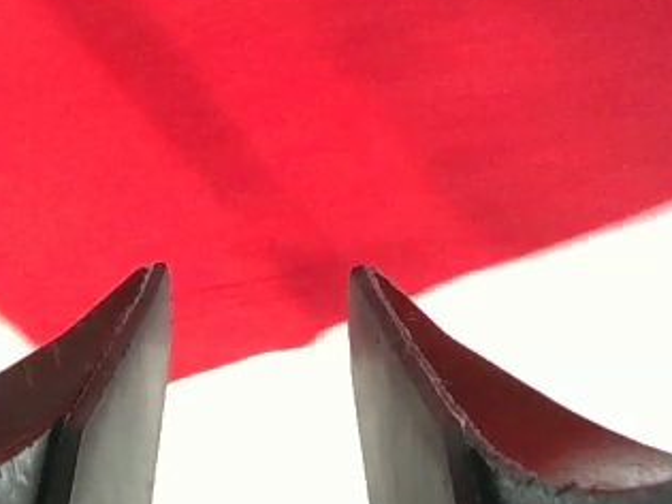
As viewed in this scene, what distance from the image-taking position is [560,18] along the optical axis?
0.187 m

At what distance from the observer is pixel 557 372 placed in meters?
0.262

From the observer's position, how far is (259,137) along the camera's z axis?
0.219 m

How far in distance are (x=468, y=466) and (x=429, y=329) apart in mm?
47

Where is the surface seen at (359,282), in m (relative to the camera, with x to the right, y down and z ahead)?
(0.004, 0.005, 0.139)

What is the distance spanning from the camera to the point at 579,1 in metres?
0.183

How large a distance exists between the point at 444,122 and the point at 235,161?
0.057 metres

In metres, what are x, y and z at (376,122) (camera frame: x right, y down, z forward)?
(0.010, -0.033, 0.211)

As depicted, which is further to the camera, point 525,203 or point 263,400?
point 263,400

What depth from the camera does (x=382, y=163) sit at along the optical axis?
0.719 feet

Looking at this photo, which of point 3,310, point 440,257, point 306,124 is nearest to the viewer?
point 306,124

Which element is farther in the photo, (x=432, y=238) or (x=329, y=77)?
(x=432, y=238)

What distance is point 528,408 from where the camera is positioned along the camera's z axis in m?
0.087

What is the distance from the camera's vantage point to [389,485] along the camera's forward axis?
10.6 centimetres

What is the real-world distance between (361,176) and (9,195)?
10.9cm

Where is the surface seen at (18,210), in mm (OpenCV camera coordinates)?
(-98, -13, 253)

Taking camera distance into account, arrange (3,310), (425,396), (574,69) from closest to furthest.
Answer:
1. (425,396)
2. (574,69)
3. (3,310)

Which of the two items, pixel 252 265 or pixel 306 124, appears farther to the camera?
pixel 252 265

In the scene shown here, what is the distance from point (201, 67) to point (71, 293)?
0.345 feet

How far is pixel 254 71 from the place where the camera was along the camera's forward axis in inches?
8.11

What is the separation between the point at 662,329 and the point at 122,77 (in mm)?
164

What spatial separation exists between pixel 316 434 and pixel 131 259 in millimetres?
95

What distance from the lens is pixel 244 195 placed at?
23.4 centimetres
